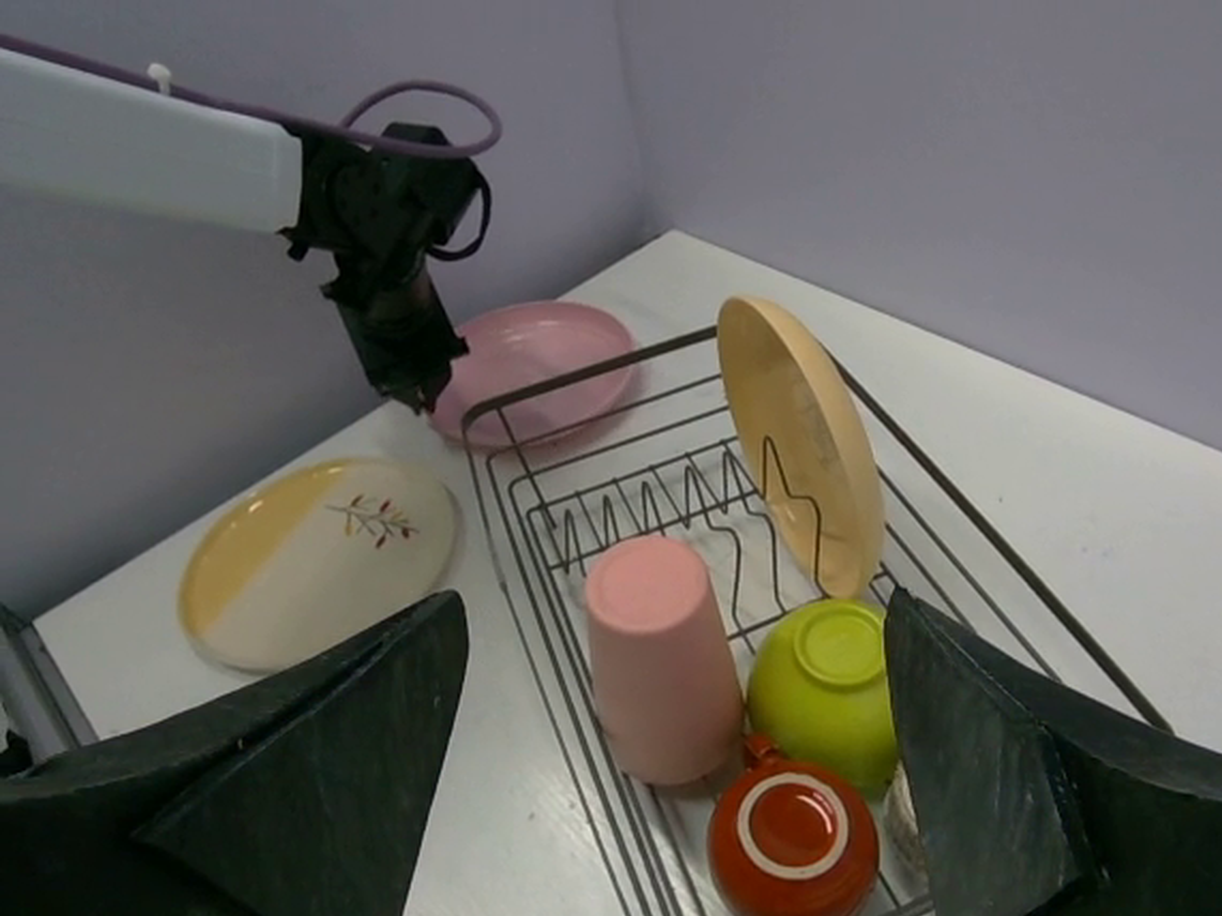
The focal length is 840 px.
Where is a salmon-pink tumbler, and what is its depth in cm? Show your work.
Location: (668, 694)
Edge pixels: (592, 677), (725, 644)
Size in the image = √((725 - 592)² + (677 - 644)²) = 137 px
Actual size ≈ 6.9 cm
Depth = focal length × actual size / size in the image = 840 × 6.9 / 137 = 42.3 cm
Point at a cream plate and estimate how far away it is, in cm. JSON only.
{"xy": [345, 540], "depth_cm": 65.4}
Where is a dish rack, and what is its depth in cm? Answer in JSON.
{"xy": [658, 465], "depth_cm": 67.5}
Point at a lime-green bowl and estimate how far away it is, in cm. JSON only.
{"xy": [820, 683], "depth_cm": 44.8}
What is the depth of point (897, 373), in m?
0.732
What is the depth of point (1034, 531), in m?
0.598
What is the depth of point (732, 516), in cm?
63.5
